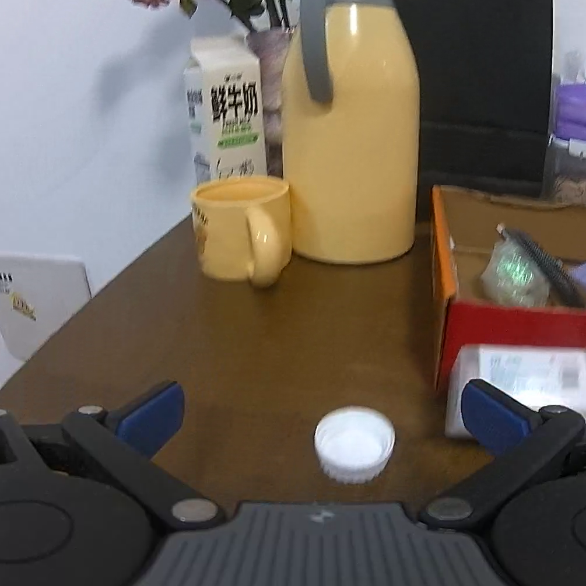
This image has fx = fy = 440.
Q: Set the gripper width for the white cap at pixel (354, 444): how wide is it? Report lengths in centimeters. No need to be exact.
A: 4 cm
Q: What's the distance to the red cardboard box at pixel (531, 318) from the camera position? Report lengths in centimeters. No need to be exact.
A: 21 cm
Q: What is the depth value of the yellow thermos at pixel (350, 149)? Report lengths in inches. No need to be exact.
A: 15 in
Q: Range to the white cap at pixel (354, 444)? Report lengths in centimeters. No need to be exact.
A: 21 cm
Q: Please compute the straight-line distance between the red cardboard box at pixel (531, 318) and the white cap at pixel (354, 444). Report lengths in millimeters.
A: 114 mm
